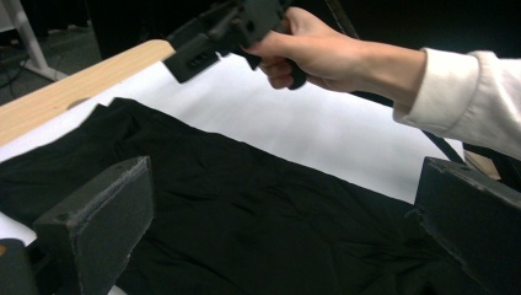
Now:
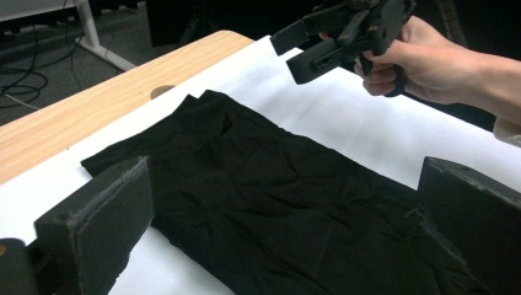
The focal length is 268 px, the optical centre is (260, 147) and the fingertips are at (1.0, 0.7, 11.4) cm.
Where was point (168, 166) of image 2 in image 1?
[70, 175]
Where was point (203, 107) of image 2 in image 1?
[111, 114]
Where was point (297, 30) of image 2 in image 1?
[195, 28]
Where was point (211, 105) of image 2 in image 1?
[119, 111]
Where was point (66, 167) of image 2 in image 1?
out of view
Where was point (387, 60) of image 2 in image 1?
[269, 53]
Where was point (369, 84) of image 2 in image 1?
[270, 78]
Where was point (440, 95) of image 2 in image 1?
[338, 84]
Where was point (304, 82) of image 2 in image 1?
[184, 81]
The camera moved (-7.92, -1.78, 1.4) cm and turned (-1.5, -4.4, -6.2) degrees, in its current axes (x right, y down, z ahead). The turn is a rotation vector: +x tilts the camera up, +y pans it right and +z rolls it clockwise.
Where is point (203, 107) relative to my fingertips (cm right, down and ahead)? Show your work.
Match in image 1: (111, 114)
Lens distortion: small
Corrected for the turn = (111, 114) rotated by (1.5, 4.4, 6.2) degrees = (141, 94)
Shift in x = 141 − 203 = -62 px
Pixels from centre = 141 − 260 = -119 px
Depth = (focal length × move right − pixels from centre × move ahead) ÷ shift = (268 × (-7.92) − (-119) × 1.4) ÷ (-62) = (-2122.56 − (-166.6)) ÷ (-62) = -1955.96 ÷ (-62) = 31.5 cm
Right of the camera = (x − centre x) × depth ÷ focal length = (203 − 260) × 31.5 ÷ 268 = -6.7 cm
Down from the camera = (y − centre y) × depth ÷ focal length = (107 − 147) × 31.5 ÷ 268 = -4.7 cm
Offset = (right, down, depth) − fingertips = (-6.7, -4.7, 31.5) − (1.0, 0.7, 11.4) = (-7.7, -5.4, 20.1) cm
Would the fingertips close on that exact spot? no
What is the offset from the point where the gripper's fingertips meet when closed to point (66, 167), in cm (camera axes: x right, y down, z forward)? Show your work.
Match in image 1: out of view, so can't triangulate
Depth ≈ 24.9 cm
Right of the camera ≈ -18.2 cm
Down from the camera ≈ 1.9 cm
Offset = (right, down, depth) − fingertips = (-18.2, 1.9, 24.9) − (1.0, 0.7, 11.4) = (-19.2, 1.2, 13.5) cm
Would the fingertips close on that exact spot? no
